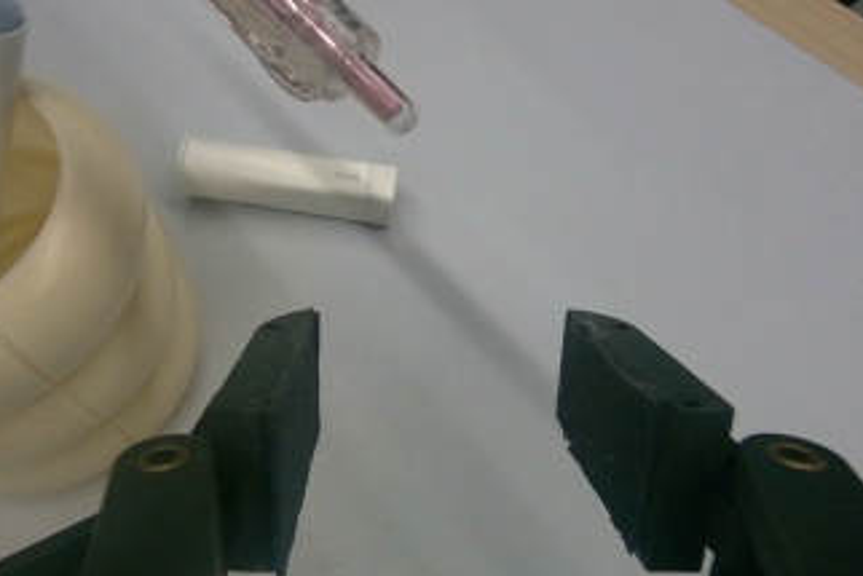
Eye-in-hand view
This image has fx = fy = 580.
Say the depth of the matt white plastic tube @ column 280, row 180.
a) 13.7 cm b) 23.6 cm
b
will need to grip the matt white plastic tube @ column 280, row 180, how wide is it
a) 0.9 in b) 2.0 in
a
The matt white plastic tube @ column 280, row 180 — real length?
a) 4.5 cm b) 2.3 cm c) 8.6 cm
c
